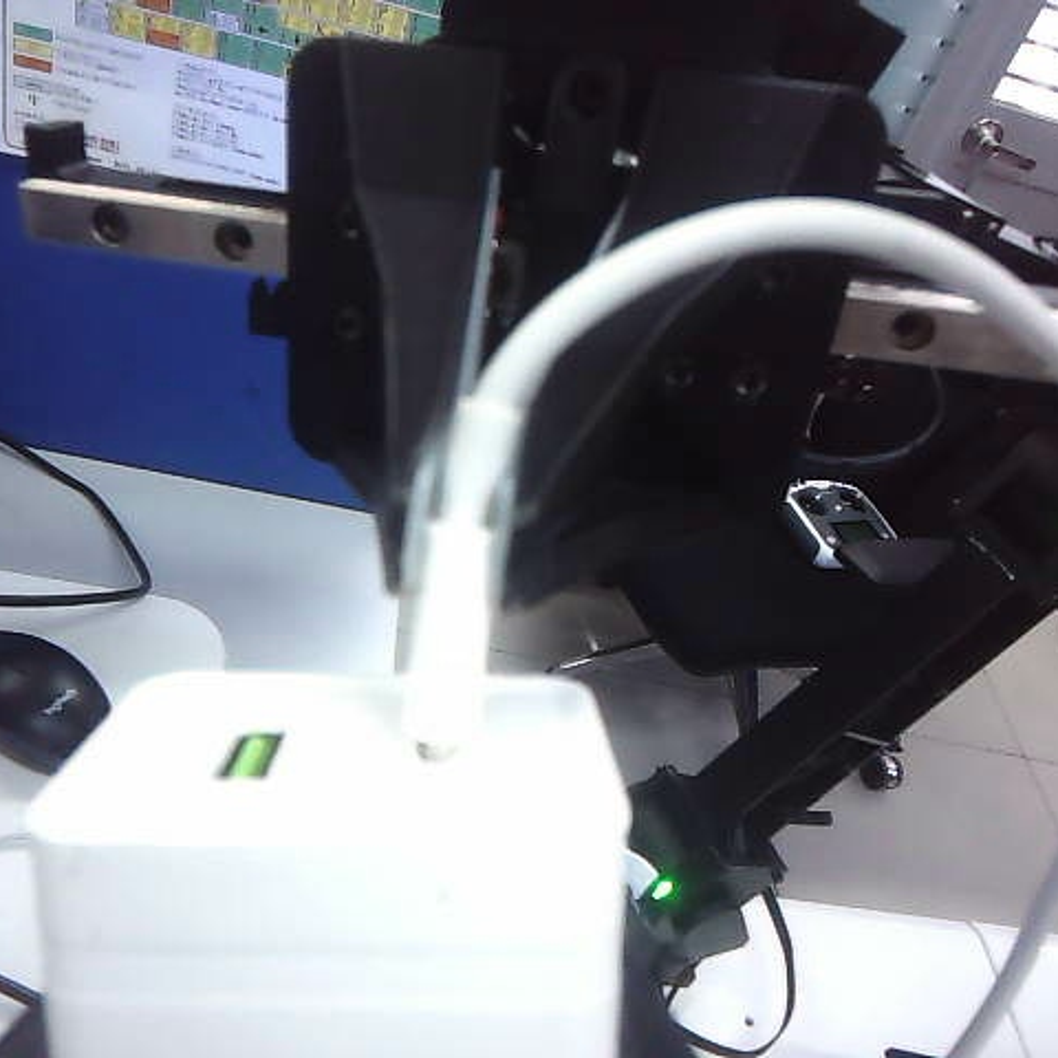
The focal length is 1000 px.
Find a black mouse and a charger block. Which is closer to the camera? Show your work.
Black mouse: at (12, 688), depth ≈ 53.2 cm
Charger block: at (272, 882), depth ≈ 7.0 cm
Comparison: 7.0 < 53.2
Answer: charger block
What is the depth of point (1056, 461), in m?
0.348
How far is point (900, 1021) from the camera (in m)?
0.602
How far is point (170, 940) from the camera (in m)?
0.070
